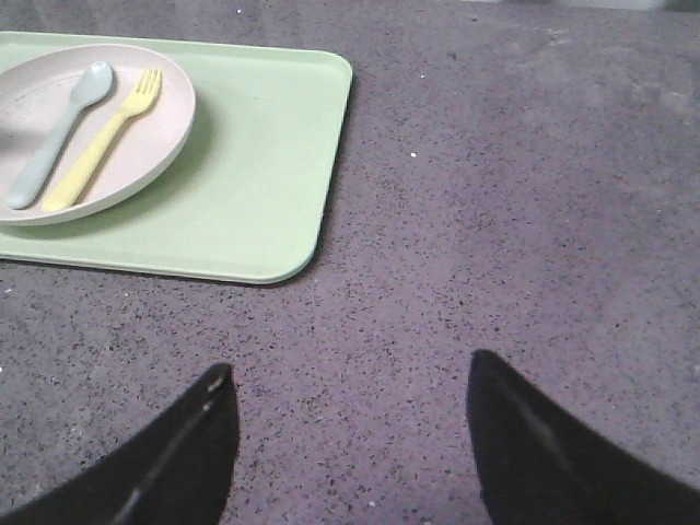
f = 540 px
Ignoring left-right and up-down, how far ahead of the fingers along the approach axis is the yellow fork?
around 0.294m
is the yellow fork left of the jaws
yes
